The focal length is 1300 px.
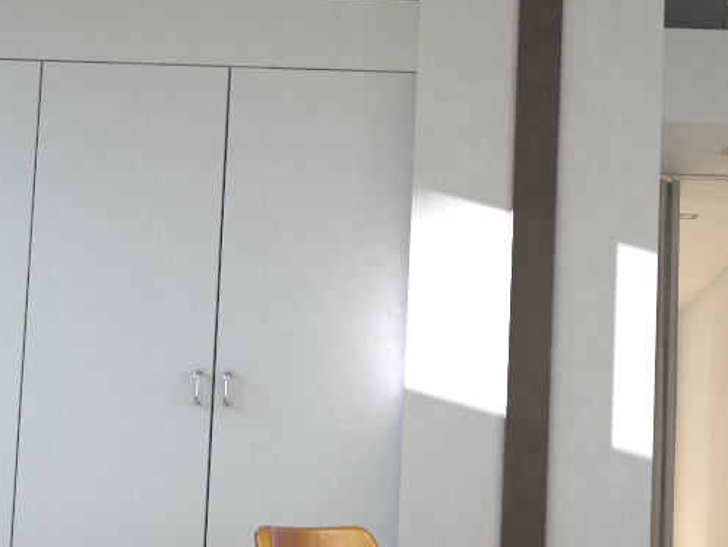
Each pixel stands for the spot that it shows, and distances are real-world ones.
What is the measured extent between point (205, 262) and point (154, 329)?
0.93ft

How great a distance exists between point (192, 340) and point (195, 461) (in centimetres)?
41

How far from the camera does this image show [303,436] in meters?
4.30

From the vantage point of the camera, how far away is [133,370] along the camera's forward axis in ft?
14.4

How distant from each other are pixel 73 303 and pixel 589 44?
192cm

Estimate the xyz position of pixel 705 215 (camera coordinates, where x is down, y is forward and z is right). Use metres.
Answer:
(-0.30, 6.59, 1.75)

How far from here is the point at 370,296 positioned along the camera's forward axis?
4.36 metres

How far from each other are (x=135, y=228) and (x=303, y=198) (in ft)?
1.89

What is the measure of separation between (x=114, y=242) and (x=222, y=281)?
1.28ft

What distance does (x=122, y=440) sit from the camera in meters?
4.35

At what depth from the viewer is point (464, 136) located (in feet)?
14.0

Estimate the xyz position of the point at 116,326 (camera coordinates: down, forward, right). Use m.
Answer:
(0.18, 4.42, -0.83)

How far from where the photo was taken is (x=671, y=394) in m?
5.64

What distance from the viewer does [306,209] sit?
14.5 ft

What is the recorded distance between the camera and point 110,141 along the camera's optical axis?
4528mm

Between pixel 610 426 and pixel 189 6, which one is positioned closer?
pixel 610 426

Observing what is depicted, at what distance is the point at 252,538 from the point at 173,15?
5.90 ft

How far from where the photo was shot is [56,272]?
4.46 m

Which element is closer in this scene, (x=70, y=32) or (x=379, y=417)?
(x=379, y=417)

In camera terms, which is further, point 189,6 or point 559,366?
point 189,6

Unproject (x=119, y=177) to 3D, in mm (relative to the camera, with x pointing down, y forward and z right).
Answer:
(-317, 4501, -822)
